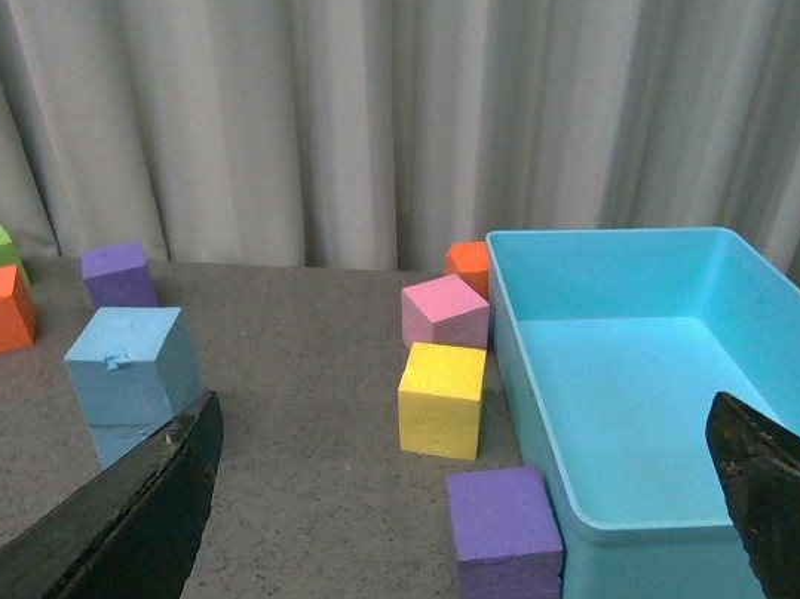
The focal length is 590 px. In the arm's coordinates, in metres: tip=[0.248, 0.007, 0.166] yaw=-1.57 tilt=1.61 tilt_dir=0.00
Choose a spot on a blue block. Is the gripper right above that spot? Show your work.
Blue block: pixel (131, 361)
Going straight down, the gripper lands: below the picture
Gap right in the picture ≈ -0.188 m
Gap up in the picture ≈ 0.230 m
Picture right, in the arm's axes = (cos(yaw), sin(yaw)) = (cos(-1.57), sin(-1.57)) = (0.001, -1.000)
Picture up, in the arm's axes = (-sin(yaw), cos(yaw)) = (1.000, 0.001)
Move = gap right × picture right + gap up × picture up = -0.188 × (0.001, -1.000) + 0.230 × (1.000, 0.001) = (0.230, 0.188) m
Goal = tip + move = (0.248, 0.007) + (0.230, 0.188) = (0.478, 0.195) m
Distance to move = √(0.230² + 0.188²) = 0.297 m
Lined up (within 0.02 m)? 0.297 ≥ 0.02, so no
